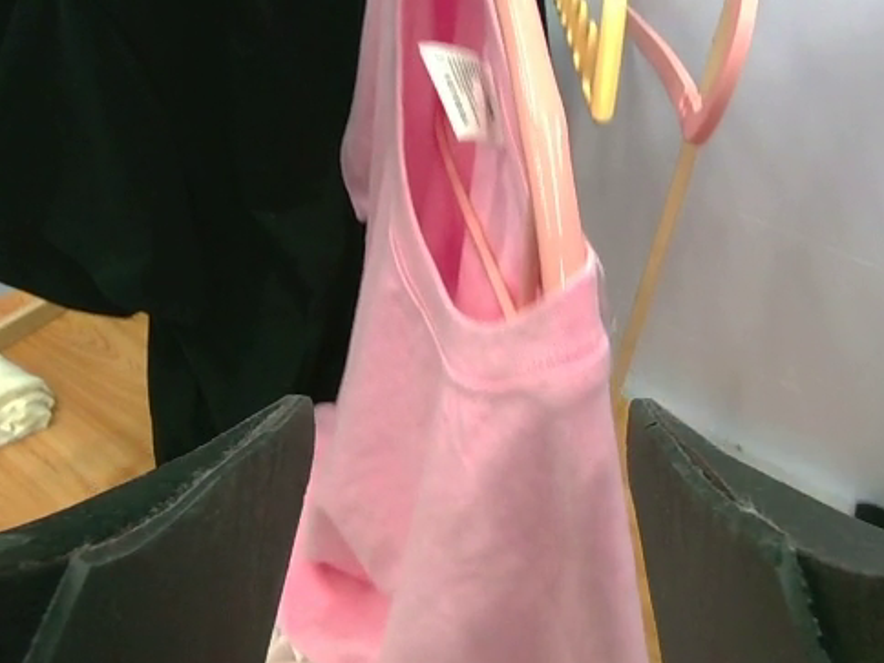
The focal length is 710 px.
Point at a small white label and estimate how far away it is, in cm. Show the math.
Pixel: (461, 77)
Endpoints: (447, 44), (486, 139)
Span in pixels = √((486 - 447)² + (139 - 44)²) = 103 px
True span ≈ 3.3 cm
Distance from the camera = focal length × true span / span in pixels = 710 × 3.3 / 103 = 22.7 cm
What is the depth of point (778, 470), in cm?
76.4
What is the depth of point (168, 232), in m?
0.446
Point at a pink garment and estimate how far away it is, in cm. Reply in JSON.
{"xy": [461, 589], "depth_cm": 20.3}
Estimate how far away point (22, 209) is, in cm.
43.2
